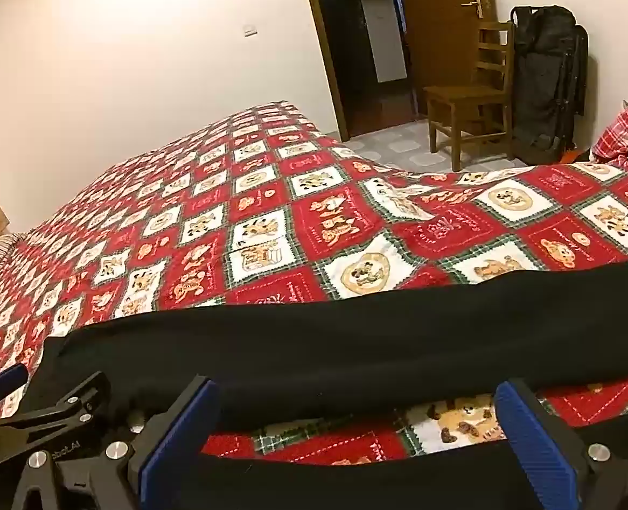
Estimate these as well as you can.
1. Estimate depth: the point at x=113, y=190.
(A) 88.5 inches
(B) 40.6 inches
B
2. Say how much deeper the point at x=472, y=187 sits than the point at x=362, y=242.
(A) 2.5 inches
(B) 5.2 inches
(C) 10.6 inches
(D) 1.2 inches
A
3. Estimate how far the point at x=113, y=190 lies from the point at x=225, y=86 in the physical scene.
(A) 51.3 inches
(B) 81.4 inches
A
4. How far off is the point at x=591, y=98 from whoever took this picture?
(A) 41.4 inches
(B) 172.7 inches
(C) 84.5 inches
A
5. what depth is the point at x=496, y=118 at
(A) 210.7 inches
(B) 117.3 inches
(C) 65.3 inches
C
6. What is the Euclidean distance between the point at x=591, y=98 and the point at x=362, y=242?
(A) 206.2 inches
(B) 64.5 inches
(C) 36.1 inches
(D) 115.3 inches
B
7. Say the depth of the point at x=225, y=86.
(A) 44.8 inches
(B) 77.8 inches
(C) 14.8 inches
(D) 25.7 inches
B
